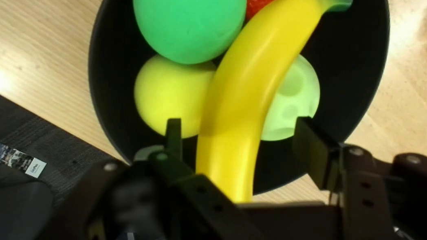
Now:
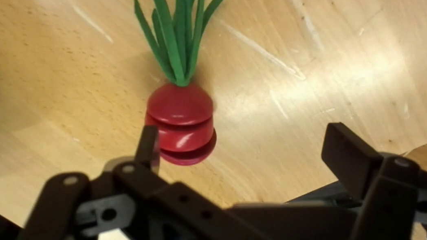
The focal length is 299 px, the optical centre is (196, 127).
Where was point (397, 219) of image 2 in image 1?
on the gripper
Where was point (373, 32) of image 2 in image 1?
out of view
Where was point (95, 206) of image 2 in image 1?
on the gripper
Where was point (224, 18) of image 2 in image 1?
out of view
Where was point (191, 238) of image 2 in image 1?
on the gripper
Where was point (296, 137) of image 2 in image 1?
out of view
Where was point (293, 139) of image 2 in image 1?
out of view
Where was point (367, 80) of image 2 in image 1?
out of view
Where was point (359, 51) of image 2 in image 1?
out of view
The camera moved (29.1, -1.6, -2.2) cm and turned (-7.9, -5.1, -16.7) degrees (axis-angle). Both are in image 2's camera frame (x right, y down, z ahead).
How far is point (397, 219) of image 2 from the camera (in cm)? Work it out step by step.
Match in image 1: it moves with the camera, so can't triangulate
Depth ≈ 7.8 cm
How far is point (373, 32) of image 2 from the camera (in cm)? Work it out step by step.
Match in image 1: out of view, so can't triangulate
Depth ≈ 20.1 cm
